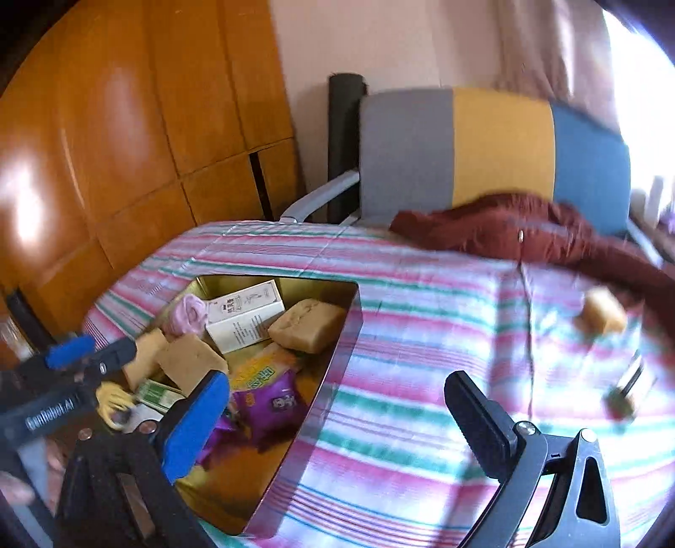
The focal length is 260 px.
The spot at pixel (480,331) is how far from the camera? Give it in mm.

268 millimetres

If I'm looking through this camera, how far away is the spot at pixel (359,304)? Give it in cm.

28.2 centimetres

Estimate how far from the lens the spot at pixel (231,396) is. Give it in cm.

22.4 centimetres

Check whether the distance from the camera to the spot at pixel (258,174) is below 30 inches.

no

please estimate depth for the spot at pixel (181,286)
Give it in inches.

18.1 inches

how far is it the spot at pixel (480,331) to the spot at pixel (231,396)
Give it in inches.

11.0 inches

